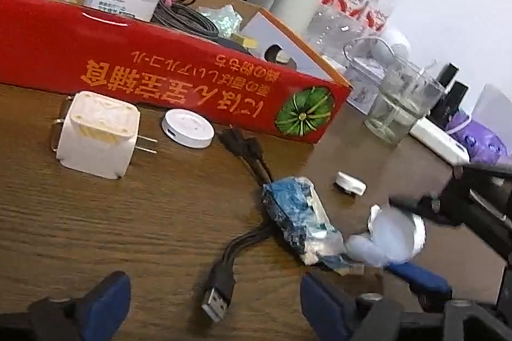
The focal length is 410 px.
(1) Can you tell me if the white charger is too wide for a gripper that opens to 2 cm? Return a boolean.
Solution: True
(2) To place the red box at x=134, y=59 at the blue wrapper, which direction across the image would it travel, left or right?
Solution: Right
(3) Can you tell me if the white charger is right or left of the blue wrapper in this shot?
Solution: Left
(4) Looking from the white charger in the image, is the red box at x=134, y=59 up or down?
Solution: Up
